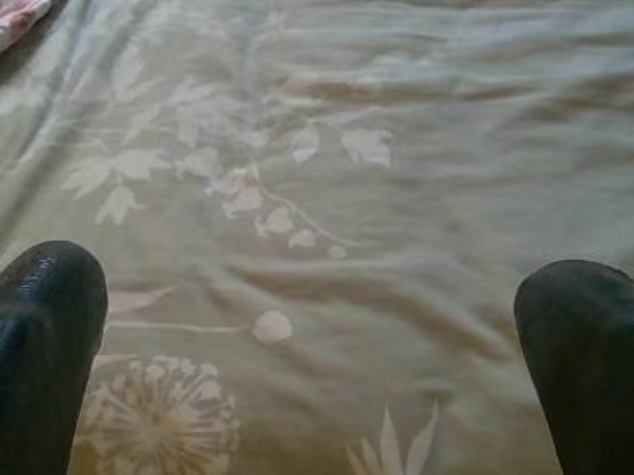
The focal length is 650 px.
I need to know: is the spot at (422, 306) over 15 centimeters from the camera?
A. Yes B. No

A

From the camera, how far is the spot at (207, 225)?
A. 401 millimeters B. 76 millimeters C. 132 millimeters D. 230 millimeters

A

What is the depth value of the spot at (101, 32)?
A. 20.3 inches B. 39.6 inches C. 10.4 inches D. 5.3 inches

A

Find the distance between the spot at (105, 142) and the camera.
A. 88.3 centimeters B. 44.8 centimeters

B

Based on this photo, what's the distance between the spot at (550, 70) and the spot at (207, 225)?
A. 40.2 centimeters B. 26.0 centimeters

B

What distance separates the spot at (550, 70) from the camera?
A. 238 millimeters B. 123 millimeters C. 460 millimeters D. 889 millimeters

C

